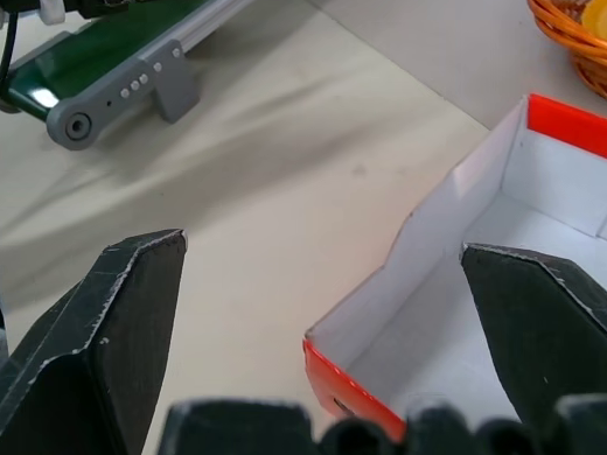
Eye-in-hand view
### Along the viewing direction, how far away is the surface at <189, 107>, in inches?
Maybe 16 inches.

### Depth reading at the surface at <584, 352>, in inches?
Roughly 3 inches from the viewpoint.

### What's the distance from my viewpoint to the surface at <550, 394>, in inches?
Maybe 3 inches.

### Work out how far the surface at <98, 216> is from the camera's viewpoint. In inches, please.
14 inches, roughly.

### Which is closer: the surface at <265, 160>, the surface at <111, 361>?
The surface at <111, 361> is closer to the camera.

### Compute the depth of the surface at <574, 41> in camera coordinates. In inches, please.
About 13 inches from the camera.

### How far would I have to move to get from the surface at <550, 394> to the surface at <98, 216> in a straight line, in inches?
About 13 inches.

